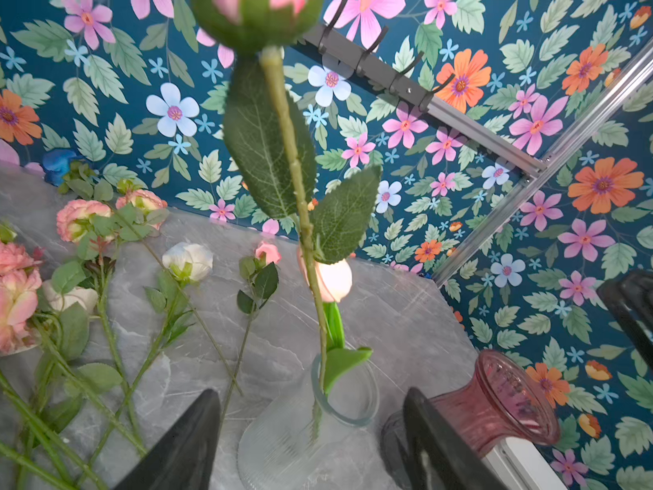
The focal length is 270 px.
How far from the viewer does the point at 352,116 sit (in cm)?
56.3

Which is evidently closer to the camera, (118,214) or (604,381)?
(118,214)

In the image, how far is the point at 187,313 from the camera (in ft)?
1.304

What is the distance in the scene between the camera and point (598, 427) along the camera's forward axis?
59.2 centimetres

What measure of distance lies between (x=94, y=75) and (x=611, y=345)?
109.0 centimetres

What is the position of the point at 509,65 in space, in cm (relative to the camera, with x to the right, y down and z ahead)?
(36.7, -33.9, 56.7)

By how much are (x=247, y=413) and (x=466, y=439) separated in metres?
0.277

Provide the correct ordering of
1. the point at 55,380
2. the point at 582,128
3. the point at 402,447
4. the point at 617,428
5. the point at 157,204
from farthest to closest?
the point at 582,128, the point at 617,428, the point at 157,204, the point at 402,447, the point at 55,380

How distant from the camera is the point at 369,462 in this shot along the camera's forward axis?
0.401 metres

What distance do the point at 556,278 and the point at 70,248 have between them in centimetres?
99.8

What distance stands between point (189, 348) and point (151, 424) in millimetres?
97

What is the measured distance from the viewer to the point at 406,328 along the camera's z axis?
0.667m

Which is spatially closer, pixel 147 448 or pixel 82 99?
pixel 147 448

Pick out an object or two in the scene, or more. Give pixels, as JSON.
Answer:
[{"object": "close pink rosebud", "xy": [254, 16]}]

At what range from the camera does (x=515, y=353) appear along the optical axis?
2.422 feet

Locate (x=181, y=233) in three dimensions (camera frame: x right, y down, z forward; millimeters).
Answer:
(-291, -21, 534)

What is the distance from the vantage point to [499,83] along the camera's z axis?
0.584 metres

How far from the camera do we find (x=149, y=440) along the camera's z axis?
29.8cm
